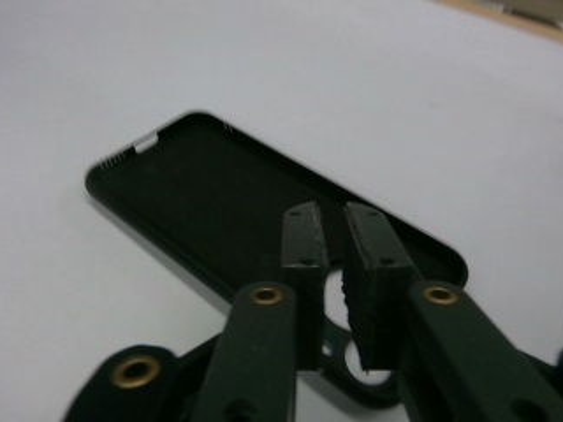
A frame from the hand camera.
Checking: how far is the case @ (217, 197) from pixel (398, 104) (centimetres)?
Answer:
Straight line: 13.6 cm.
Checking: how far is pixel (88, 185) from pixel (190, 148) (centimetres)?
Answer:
Straight line: 5.2 cm.
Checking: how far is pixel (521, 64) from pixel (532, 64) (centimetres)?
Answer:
Straight line: 1.0 cm.
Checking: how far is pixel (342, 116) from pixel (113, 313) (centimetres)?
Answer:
Straight line: 16.2 cm.
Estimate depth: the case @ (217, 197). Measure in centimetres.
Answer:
Roughly 18.1 cm from the viewpoint.
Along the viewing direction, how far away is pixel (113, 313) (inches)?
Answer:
Pixel (113, 313) sits about 5.6 in away.
